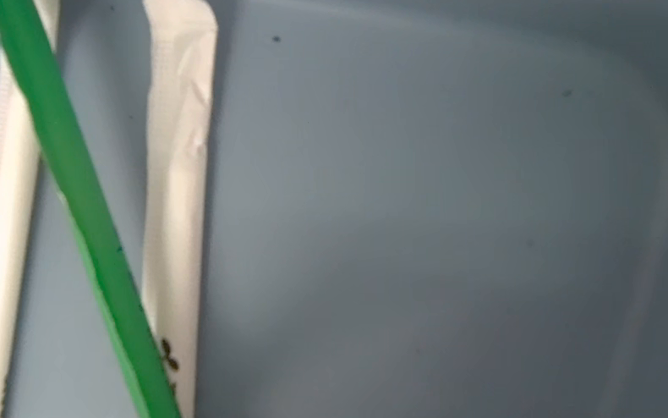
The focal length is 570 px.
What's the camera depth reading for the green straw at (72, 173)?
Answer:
~85 millimetres
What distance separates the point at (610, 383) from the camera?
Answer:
~90 millimetres
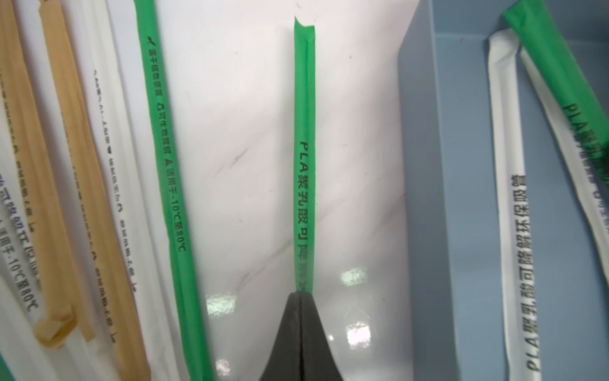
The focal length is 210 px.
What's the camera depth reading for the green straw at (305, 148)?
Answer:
~109 millimetres
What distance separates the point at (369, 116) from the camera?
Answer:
~124 millimetres
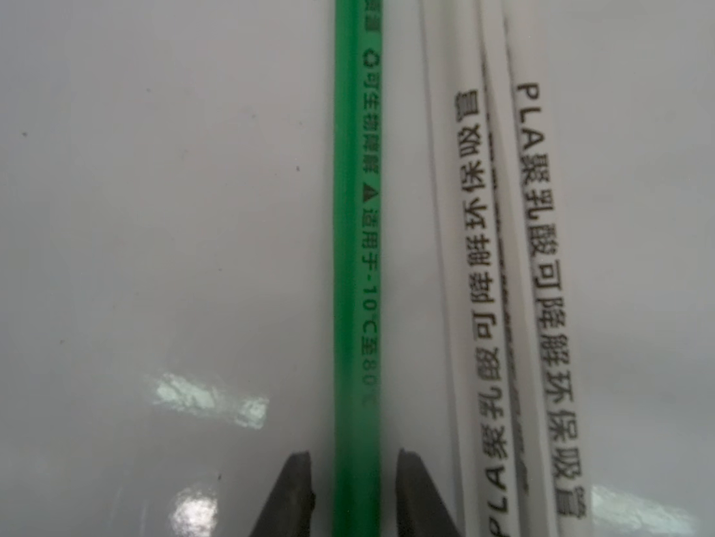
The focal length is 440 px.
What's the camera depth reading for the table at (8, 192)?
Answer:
~99 millimetres
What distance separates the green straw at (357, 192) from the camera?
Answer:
~98 millimetres
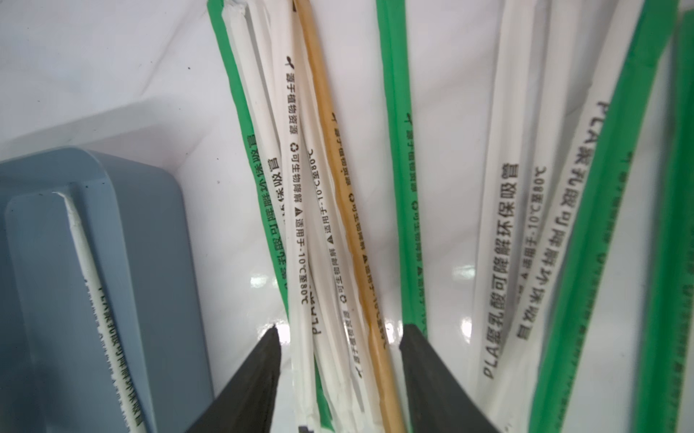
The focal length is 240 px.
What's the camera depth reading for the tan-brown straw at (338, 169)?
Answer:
~120 millimetres
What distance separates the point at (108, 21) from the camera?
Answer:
~154 millimetres
